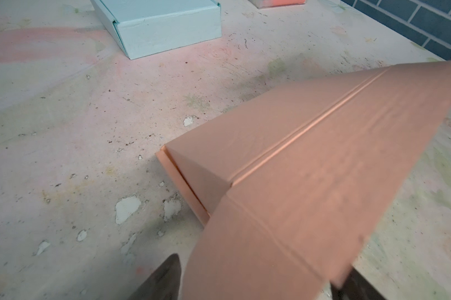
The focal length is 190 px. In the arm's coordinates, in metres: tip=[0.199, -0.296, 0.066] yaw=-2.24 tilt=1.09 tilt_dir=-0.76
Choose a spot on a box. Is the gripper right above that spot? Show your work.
Box: pixel (161, 16)
Spot straight below the gripper: (237, 274)
Error right in the image ≈ -0.116 m
Error up in the image ≈ 0.273 m
Image right, in the arm's axes = (cos(yaw), sin(yaw)) = (cos(-2.24), sin(-2.24)) = (-0.620, -0.784)
Image up, in the arm's axes = (-sin(yaw), cos(yaw)) = (0.784, -0.620)
Move = error right × image right + error up × image up = -0.116 × (-0.620, -0.784) + 0.273 × (0.784, -0.620) = (0.286, -0.078) m
Target = tip + move = (0.199, -0.296) + (0.286, -0.078) = (0.485, -0.374) m
Distance to move = √(0.286² + (-0.078)²) = 0.296 m
Lined up (within 0.02 m)? 0.296 ≥ 0.02, so no
